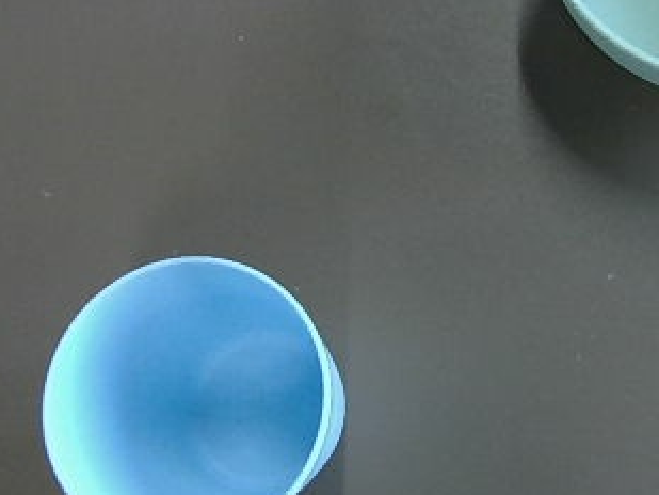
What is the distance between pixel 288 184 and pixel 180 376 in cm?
7.8

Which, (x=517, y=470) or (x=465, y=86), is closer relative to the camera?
(x=517, y=470)

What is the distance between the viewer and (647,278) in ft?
1.091

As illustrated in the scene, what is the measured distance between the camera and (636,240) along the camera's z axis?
1.101 feet

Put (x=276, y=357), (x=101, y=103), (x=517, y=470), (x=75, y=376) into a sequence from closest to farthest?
(x=75, y=376), (x=517, y=470), (x=276, y=357), (x=101, y=103)

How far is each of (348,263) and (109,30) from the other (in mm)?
133

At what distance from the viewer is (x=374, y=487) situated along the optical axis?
13.24 inches

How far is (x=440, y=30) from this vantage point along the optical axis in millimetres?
365

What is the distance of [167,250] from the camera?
14.48 inches

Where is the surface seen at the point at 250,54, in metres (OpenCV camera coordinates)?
(-0.030, -0.073, 0.377)

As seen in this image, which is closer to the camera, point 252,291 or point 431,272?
point 252,291

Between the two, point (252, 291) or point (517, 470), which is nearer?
point (252, 291)

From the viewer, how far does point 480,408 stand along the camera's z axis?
0.335m

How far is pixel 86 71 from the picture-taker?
38.8 centimetres

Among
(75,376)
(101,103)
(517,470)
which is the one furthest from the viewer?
(101,103)

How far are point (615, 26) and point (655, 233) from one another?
74 millimetres

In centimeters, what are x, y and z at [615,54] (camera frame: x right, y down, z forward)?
(9.1, -6.2, 30.5)

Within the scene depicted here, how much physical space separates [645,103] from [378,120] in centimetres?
9.8

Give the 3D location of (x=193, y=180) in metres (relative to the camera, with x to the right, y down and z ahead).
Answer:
(-0.050, -0.025, 0.371)

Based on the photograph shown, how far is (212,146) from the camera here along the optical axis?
0.373m

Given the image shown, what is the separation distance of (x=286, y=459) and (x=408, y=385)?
0.048 metres

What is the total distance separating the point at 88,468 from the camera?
28.5 centimetres

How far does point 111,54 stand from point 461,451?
19.9cm
